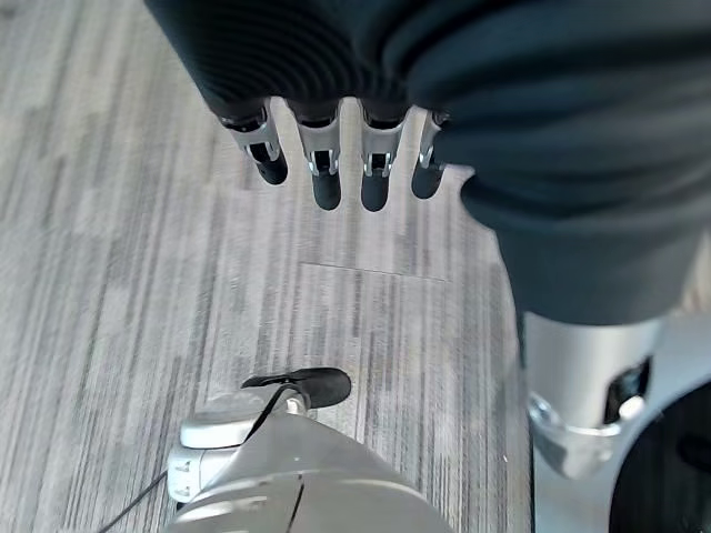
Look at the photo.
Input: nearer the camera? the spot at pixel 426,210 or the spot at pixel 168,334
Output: The spot at pixel 168,334.
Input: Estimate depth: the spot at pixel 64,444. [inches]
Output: 20.5 in.
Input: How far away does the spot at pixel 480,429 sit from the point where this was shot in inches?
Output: 24.6 in.
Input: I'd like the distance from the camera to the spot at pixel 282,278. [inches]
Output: 24.1 in.
